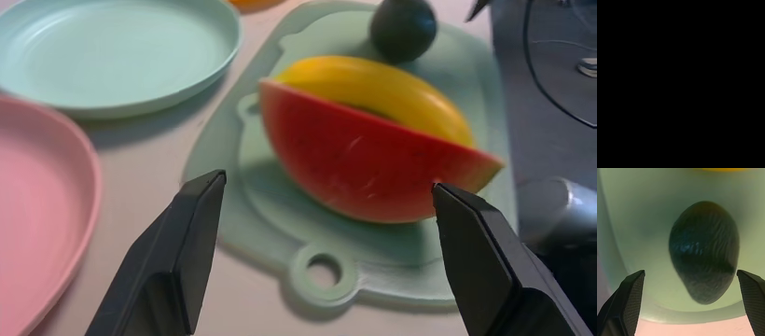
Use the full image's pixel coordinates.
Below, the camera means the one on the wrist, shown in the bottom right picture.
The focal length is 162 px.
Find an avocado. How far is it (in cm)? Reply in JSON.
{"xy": [705, 252], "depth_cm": 11.7}
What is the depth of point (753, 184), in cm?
14.5
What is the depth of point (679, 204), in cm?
15.0
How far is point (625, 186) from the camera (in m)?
0.144
